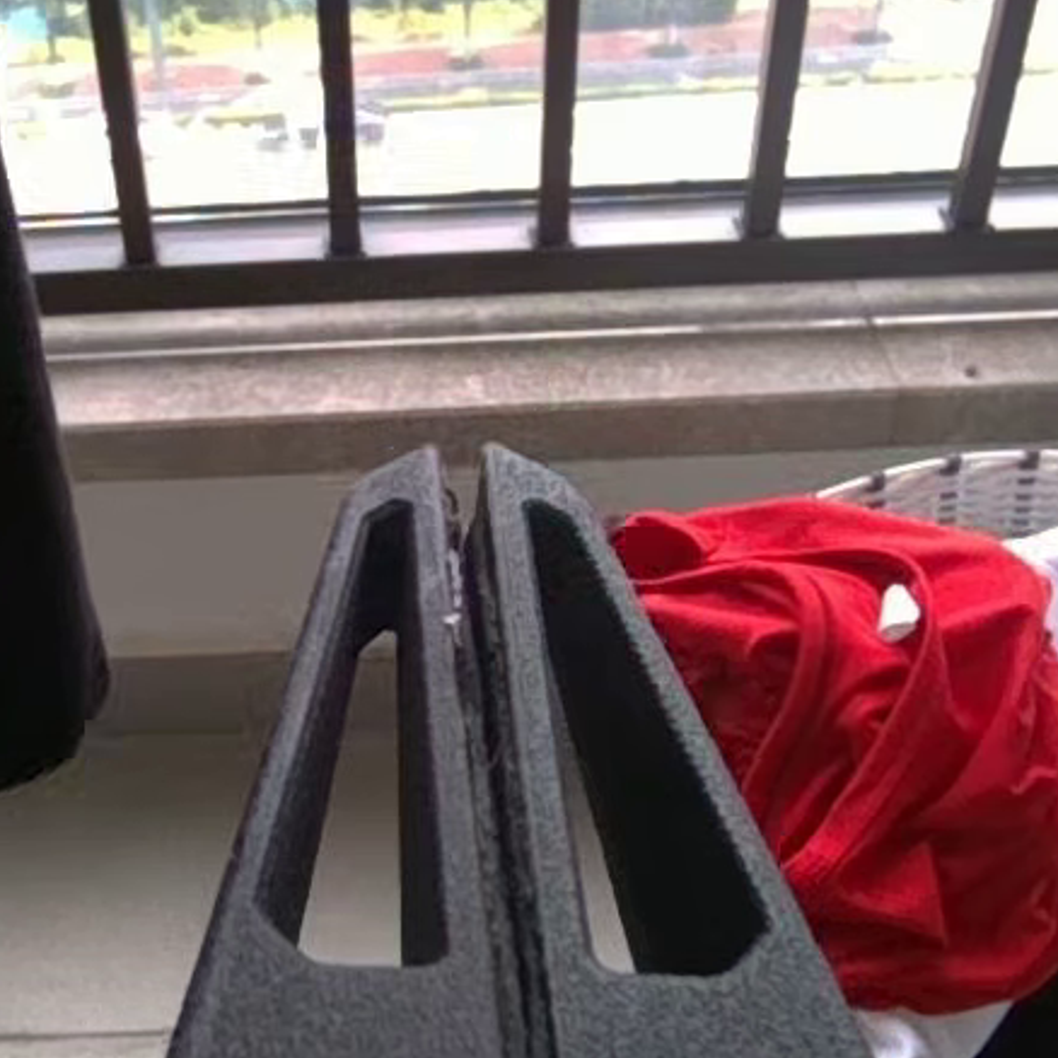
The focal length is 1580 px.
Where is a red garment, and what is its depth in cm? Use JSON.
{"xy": [911, 747], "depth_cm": 53.8}
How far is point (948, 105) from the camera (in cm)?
95.4
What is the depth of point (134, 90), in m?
0.94
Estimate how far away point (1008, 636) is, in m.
0.55
